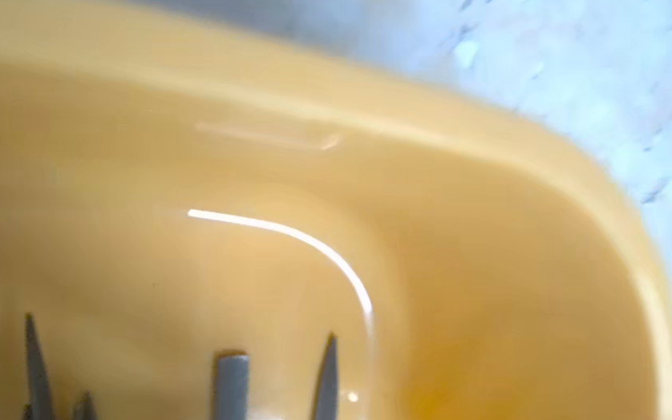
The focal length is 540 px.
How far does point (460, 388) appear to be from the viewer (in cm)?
11.5

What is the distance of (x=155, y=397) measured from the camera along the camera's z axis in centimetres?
11.0

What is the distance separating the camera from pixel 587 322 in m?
0.085

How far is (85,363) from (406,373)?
2.87 inches

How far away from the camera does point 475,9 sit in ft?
0.459

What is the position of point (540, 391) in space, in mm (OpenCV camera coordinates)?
(37, 32, 97)

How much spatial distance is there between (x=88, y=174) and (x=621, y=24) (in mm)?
147

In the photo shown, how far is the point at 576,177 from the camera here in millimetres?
67

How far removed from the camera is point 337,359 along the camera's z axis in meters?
0.127

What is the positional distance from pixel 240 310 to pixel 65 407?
40 millimetres

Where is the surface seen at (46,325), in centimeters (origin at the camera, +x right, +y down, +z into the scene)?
(-5.6, 2.1, 10.0)

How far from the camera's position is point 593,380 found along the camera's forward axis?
0.287ft

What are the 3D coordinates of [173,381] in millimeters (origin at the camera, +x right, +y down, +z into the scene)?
(-35, 35, 112)

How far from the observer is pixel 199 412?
0.115m

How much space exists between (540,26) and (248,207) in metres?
0.091

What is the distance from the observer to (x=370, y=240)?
124 millimetres

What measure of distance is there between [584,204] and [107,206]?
83 millimetres
